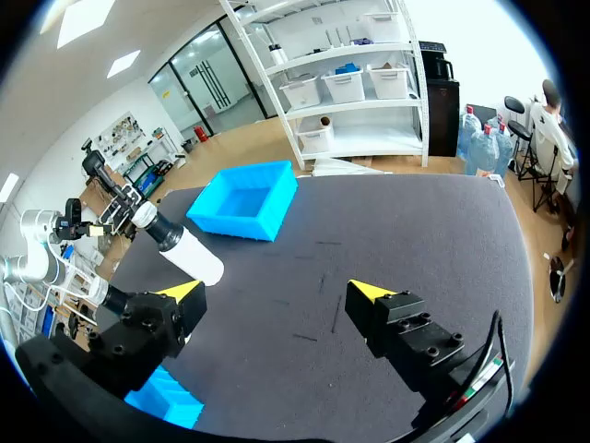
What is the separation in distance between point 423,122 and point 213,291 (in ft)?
5.02

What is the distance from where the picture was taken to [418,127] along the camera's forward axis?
127.2cm

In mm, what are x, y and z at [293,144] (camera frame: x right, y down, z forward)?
(82, -624, 1627)

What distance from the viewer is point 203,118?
3830 mm

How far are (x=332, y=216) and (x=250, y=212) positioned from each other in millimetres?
195

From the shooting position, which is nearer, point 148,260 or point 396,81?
point 148,260

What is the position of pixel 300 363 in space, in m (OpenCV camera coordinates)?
(0.023, 0.198, 0.207)

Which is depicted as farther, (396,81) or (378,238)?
(396,81)

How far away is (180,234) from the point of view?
0.28 m

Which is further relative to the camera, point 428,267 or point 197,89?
point 197,89

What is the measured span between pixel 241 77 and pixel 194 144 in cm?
234.9

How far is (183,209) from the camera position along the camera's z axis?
0.63 meters

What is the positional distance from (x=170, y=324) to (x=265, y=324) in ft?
0.77

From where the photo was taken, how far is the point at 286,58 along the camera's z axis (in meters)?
1.16

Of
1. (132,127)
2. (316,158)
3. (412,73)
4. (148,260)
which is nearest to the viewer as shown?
(148,260)

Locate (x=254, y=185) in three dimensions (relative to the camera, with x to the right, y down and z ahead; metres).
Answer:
(-0.077, -0.081, 0.507)

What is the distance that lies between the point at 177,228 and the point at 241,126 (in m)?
4.06

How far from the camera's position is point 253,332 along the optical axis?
0.860 feet

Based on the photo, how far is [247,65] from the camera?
260.1 cm

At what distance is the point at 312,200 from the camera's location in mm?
407

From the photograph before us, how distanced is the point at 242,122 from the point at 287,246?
13.136 ft

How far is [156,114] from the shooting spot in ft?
11.92

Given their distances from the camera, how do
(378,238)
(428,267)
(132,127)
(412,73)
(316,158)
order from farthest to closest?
(132,127)
(316,158)
(412,73)
(378,238)
(428,267)
